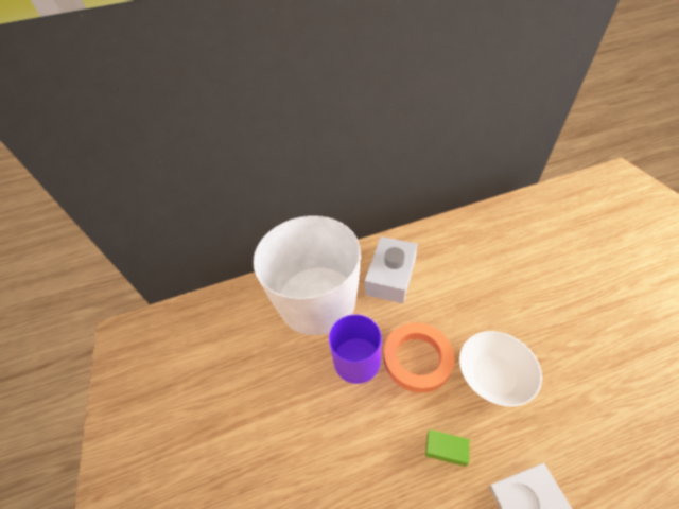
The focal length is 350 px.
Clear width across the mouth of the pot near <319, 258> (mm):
177 mm
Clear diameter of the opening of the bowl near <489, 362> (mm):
118 mm
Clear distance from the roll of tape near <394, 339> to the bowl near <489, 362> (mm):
12 mm
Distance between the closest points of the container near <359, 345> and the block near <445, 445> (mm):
117 mm
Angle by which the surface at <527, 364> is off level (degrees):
53 degrees
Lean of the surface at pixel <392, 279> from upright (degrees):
90 degrees
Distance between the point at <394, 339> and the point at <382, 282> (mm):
108 mm
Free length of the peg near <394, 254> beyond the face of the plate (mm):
21 mm
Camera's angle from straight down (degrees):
40 degrees
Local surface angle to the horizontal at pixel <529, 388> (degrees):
54 degrees
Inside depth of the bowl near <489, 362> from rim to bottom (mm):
33 mm
